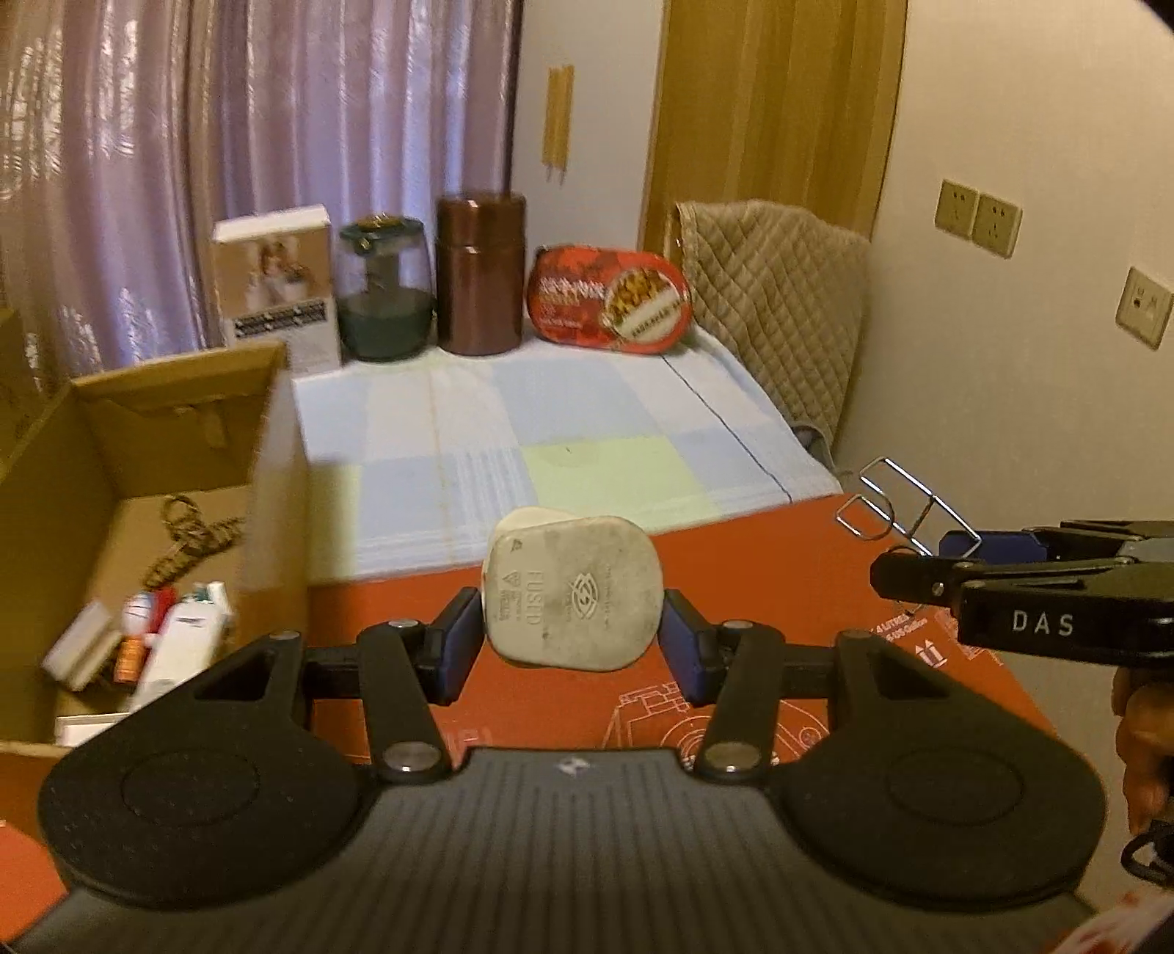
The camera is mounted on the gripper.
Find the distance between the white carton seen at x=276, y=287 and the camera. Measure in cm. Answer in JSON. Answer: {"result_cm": 50.7}
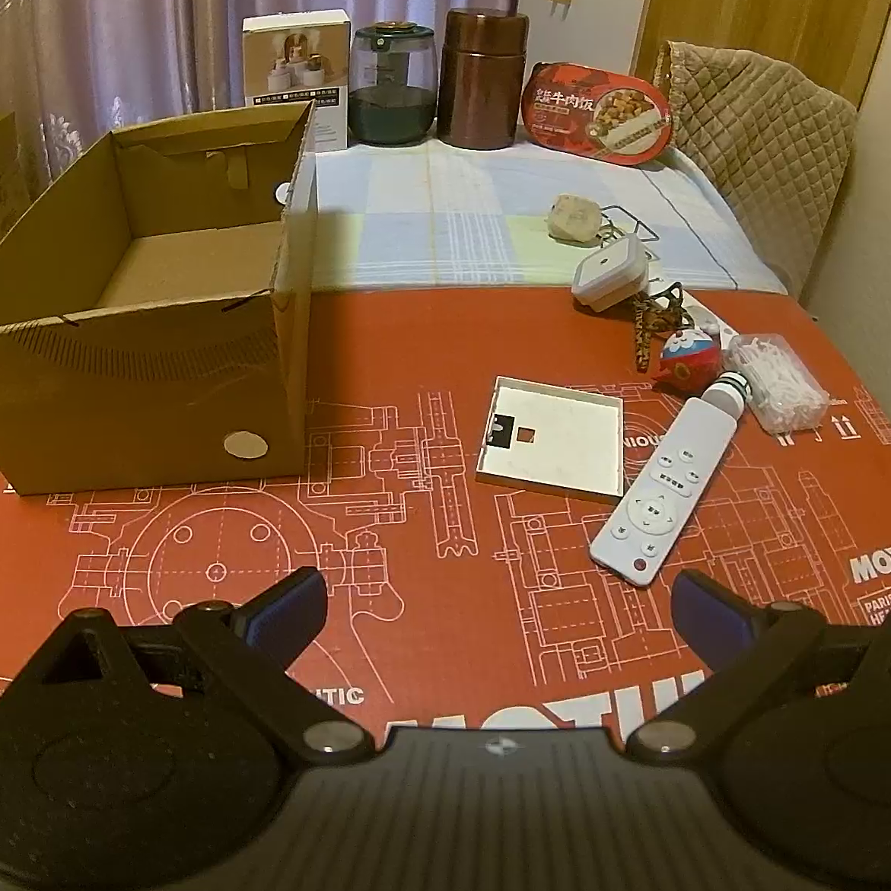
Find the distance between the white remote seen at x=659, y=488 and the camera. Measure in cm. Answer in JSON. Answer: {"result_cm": 32.8}
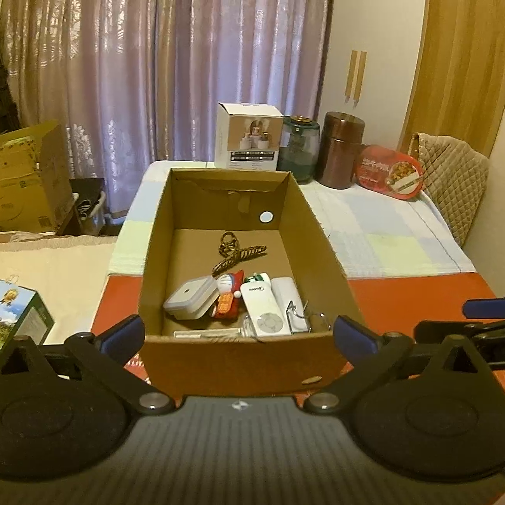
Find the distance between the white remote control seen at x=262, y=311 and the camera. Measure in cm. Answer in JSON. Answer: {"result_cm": 35.9}
